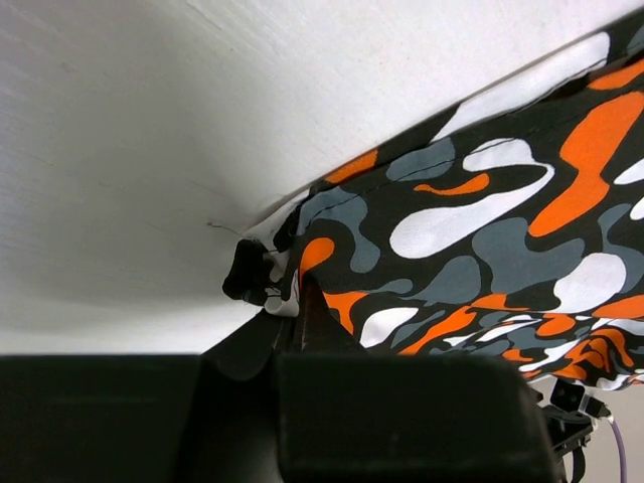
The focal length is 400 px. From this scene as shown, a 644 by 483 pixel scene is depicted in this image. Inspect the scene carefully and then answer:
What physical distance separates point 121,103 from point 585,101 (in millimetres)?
119

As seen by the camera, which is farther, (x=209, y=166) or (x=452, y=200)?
(x=452, y=200)

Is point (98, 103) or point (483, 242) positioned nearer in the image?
point (98, 103)

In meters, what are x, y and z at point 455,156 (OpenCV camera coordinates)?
(0.043, -0.026, 0.117)

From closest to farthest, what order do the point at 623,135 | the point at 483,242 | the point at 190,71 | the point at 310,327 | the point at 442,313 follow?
the point at 190,71
the point at 310,327
the point at 623,135
the point at 483,242
the point at 442,313

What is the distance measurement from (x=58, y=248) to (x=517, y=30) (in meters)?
0.13

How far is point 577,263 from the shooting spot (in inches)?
7.42

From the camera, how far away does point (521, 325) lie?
0.790 ft

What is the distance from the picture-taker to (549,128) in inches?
4.57

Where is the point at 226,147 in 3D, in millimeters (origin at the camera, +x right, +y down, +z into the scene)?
(-20, -23, 94)

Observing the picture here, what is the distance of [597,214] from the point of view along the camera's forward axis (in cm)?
15.7

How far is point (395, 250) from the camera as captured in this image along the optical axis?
147mm

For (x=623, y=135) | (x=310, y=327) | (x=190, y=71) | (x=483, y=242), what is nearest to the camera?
(x=190, y=71)

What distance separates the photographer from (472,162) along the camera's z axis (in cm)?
12.1

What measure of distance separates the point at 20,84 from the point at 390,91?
0.08 m

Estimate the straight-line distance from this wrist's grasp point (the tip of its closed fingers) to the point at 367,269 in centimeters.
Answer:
2.9

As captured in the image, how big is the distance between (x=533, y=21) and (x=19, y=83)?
0.351ft

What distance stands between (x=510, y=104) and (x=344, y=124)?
4.8 cm

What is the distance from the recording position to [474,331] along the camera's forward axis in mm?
234

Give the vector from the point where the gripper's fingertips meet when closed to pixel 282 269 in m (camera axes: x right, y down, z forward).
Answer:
(-0.004, -0.009, -0.014)

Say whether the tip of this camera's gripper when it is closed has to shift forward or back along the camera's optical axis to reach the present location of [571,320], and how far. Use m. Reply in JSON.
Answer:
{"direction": "forward", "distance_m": 0.101}

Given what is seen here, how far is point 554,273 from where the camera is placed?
19.2 cm

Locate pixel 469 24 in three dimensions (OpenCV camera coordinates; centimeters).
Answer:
(3.5, -4.8, 8.6)

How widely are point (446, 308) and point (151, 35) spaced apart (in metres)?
0.17

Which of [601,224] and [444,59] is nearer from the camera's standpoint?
[444,59]

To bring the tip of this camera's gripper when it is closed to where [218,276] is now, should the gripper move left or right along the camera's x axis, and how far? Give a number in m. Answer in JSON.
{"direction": "left", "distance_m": 0.027}

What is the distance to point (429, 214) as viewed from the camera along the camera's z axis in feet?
0.44
